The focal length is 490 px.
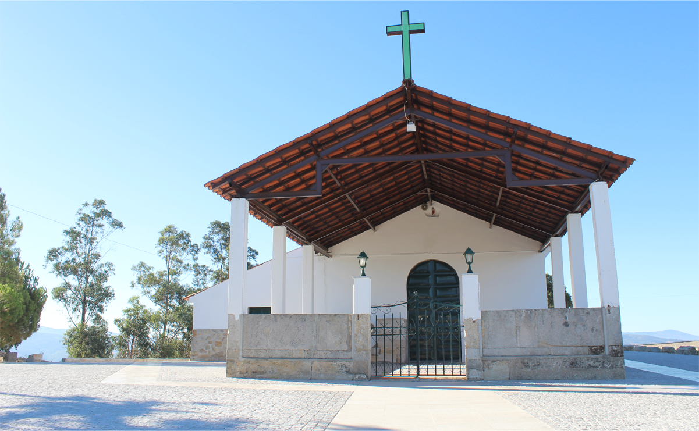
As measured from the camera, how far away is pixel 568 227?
10734 mm

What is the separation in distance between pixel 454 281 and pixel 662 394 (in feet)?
25.9

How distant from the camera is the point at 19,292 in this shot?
16.0 meters

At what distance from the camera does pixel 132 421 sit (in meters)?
4.75

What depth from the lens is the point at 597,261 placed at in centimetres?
843

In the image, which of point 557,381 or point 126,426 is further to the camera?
point 557,381

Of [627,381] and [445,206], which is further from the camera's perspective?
[445,206]

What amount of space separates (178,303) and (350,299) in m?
13.0

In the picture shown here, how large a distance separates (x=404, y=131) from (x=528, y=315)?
4.40 metres

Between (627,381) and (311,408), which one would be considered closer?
(311,408)

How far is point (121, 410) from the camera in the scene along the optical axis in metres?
5.38

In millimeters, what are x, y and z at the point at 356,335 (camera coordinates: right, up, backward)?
(123, -2109, -8664)

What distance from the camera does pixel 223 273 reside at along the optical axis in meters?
26.3

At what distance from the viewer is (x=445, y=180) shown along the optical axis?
12.9 meters

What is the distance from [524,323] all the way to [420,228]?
6618mm

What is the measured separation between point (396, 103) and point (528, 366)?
5.17 meters

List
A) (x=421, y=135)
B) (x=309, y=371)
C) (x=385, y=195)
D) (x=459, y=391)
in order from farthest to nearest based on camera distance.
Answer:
(x=385, y=195) → (x=421, y=135) → (x=309, y=371) → (x=459, y=391)

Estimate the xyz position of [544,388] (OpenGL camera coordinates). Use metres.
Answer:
(2.89, -2.56, -7.30)

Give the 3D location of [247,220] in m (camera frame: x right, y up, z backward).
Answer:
(-2.00, -0.10, -9.69)

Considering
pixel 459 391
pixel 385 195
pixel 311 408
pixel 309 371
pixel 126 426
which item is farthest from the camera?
pixel 385 195

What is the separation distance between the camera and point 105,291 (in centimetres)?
2359

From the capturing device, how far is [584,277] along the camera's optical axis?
415 inches

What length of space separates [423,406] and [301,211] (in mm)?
6931
